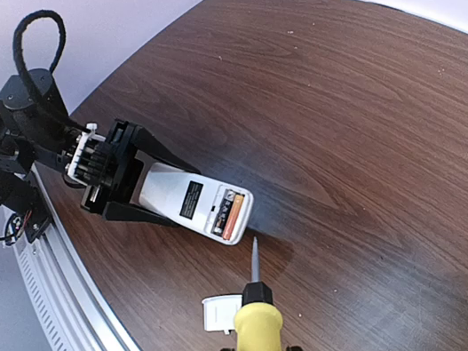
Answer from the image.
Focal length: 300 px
Tell me the distance from the camera to the yellow-handled screwdriver.
(A) 0.190m
(B) 0.272m
(C) 0.133m
(D) 0.093m
(D) 0.093m

Please tell me the depth of the remote control as seen from the camera.
(A) 0.293m
(B) 0.197m
(C) 0.435m
(D) 0.647m
(A) 0.293m

How far should the jaws open to grab the remote control?
(A) 0.078m
(B) 0.052m
(C) 0.035m
(D) 0.024m
(B) 0.052m

Tell me the distance between the remote control located at (189, 202) and the yellow-handled screwdriver located at (256, 335).
(A) 0.429m
(B) 0.214m
(B) 0.214m

